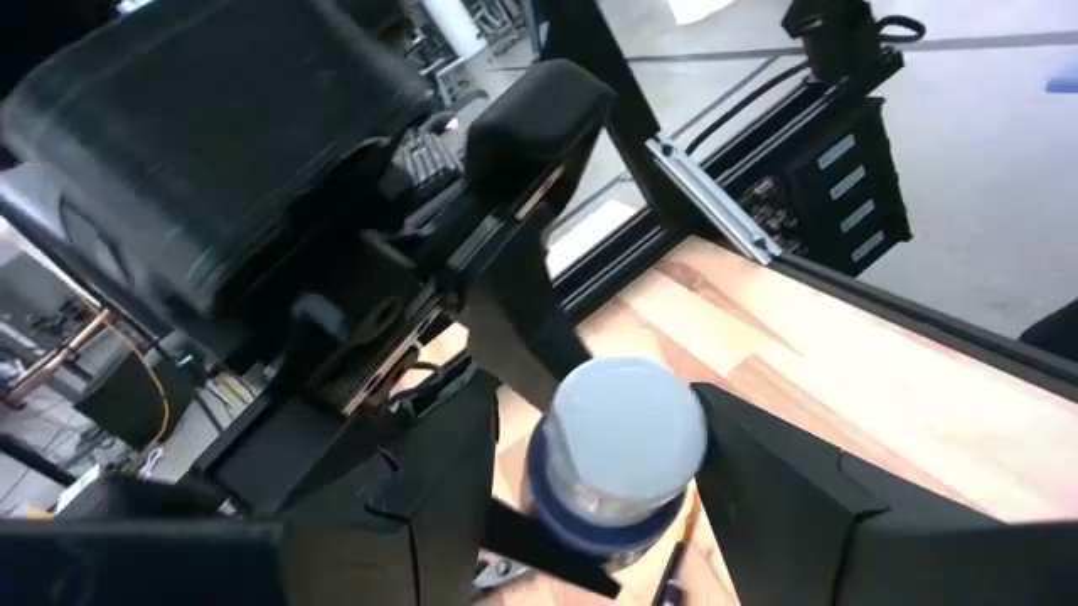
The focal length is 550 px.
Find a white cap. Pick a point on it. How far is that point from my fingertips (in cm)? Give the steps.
Where the fingertips would meet: pixel (594, 403), depth: about 11.0 cm
White cap: pixel (627, 423), depth: about 9.1 cm
Forward = object depth - fingertip depth = 9.1 - 11.0 = -1.9 cm
Right of the fingertips: about 0.4 cm
Down from the fingertips: about 0.0 cm
Straight-line distance = sqrt(forward^2 + right^2 + down^2) = sqrt((-1.9)^2 + 0.4^2 + 0.0^2) = 1.9 cm
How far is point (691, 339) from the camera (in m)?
0.43
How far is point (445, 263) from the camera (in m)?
0.15
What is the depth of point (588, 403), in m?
0.09
